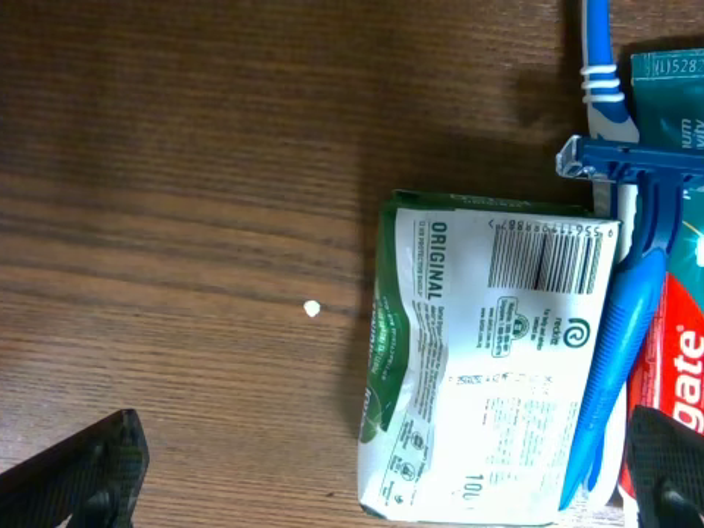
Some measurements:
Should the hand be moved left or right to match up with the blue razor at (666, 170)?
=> right
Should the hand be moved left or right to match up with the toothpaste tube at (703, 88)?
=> right
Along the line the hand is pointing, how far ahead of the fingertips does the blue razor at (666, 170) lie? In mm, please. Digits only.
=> 35
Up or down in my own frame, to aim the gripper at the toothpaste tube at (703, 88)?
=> up
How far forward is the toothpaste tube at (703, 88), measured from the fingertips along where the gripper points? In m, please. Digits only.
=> 0.055
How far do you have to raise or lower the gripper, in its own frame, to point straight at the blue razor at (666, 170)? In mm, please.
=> 45 up
